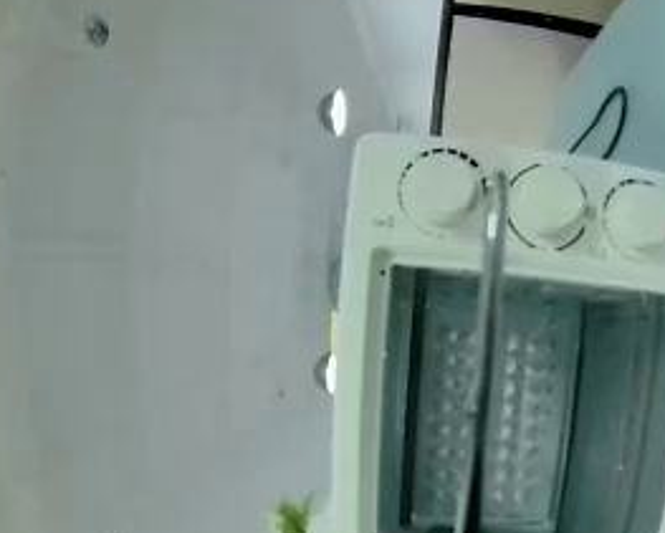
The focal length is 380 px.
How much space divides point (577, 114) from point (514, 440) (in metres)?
0.551

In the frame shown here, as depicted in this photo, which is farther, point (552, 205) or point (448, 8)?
point (448, 8)

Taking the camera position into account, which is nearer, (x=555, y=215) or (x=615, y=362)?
(x=555, y=215)

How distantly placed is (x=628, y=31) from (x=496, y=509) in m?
0.683

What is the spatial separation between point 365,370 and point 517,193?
5.40 inches

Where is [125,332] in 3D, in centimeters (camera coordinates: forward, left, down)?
(317.9, 173.4, 48.3)

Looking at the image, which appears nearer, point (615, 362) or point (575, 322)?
point (615, 362)

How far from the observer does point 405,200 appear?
0.727 ft

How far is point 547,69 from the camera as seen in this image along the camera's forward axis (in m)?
0.777

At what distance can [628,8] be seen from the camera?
1.285 feet

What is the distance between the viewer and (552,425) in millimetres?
389

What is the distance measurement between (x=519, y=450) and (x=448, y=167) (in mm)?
380

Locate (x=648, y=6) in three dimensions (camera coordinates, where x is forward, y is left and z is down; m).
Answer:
(0.336, -0.353, -0.353)

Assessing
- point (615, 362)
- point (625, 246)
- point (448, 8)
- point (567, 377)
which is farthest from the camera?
point (448, 8)

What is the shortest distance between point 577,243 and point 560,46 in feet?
2.838

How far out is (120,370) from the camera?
3.097 meters

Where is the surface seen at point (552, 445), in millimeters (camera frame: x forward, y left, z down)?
(386, -267, 224)

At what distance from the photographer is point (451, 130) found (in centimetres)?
83.3

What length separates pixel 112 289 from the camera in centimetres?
309.2

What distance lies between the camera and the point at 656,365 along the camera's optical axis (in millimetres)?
241

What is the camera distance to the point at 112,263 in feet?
10.159

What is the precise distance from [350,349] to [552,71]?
90.0 cm

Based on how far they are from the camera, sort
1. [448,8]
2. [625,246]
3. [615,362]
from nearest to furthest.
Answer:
[625,246], [615,362], [448,8]
